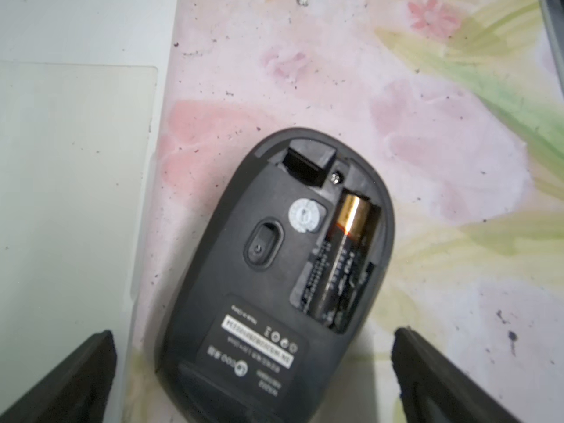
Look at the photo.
Give me the side offset to the black mouse, measured from the fingertips.

right by 0.2 inches

Estimate the left/right move needed to align the gripper with the battery.

right by 1.1 inches

How far in front of the tool tip does the battery sit along the gripper's axis, ignoring sideways offset?

0.4 inches

What's the distance to the black mouse from the camera position?

3.5 inches

in gripper frame, up/down to the black mouse?

up by 1.0 inches

